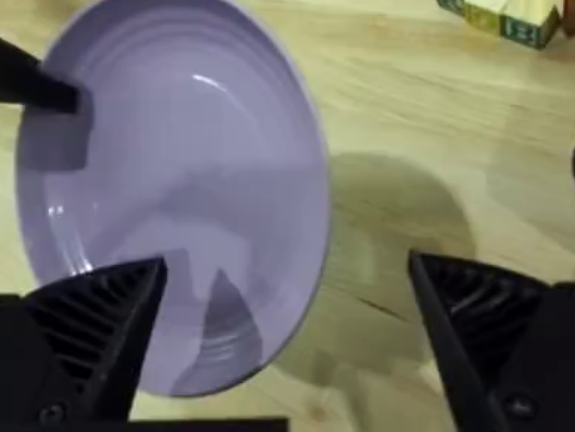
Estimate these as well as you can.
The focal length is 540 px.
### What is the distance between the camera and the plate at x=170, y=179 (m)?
0.242

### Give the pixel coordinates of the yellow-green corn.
Not in frame

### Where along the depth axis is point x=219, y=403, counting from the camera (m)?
0.413

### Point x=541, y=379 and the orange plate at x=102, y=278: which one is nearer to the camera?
Not in frame

